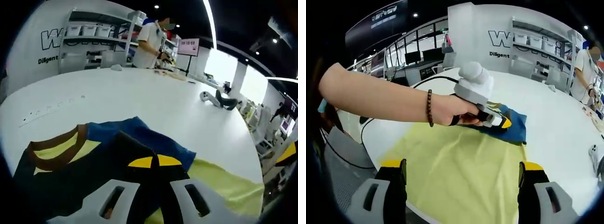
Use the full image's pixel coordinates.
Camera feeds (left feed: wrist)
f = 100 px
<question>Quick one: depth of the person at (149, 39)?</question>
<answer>95.0 cm.</answer>
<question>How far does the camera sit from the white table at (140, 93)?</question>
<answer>36.4 cm.</answer>
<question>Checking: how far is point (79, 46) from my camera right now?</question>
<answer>144.1 cm.</answer>
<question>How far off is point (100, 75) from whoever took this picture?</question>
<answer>52.4 cm.</answer>
